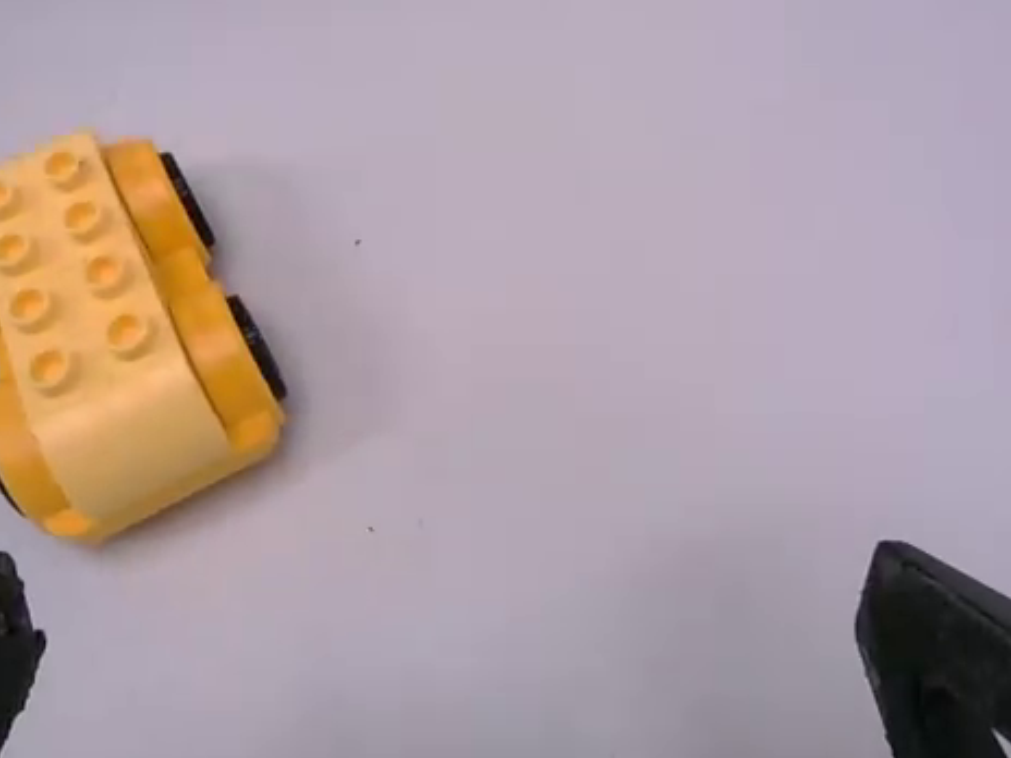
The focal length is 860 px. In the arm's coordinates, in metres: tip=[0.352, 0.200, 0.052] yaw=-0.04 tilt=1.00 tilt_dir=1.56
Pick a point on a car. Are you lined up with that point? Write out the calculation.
Car: pixel (99, 329)
Where the gripper would land, going straight down: (466, 689)
Error right in the image ≈ -0.073 m
Error up in the image ≈ 0.063 m
Image right, in the arm's axes = (cos(yaw), sin(yaw)) = (cos(-0.04), sin(-0.04)) = (0.999, -0.040)
Image up, in the arm's axes = (-sin(yaw), cos(yaw)) = (0.040, 0.999)
Move = error right × image right + error up × image up = -0.073 × (0.999, -0.040) + 0.063 × (0.040, 0.999) = (-0.070, 0.066) m
Goal = tip + move = (0.352, 0.200) + (-0.070, 0.066) = (0.282, 0.266) m
Distance to move = √((-0.070)² + 0.066²) = 0.096 m
Lined up (within 0.02 m)? 0.096 ≥ 0.02, so no
